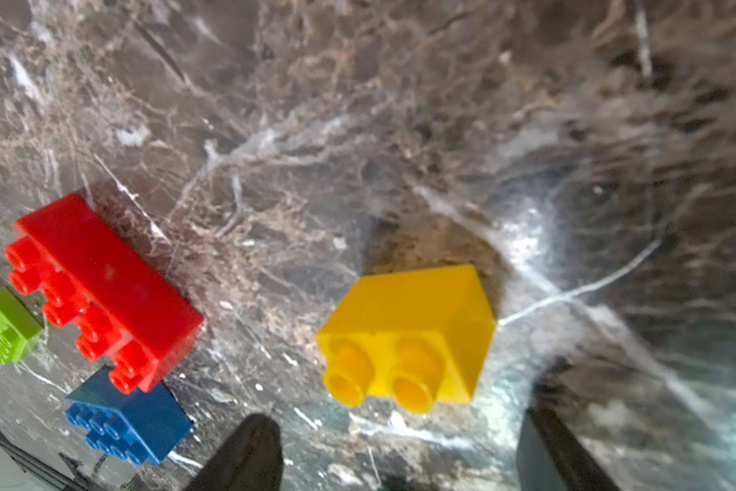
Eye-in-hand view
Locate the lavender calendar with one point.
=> Not visible.
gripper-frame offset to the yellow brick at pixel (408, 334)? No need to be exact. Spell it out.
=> Right zero centimetres, up three centimetres and back zero centimetres.
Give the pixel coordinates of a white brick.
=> Not in this picture.
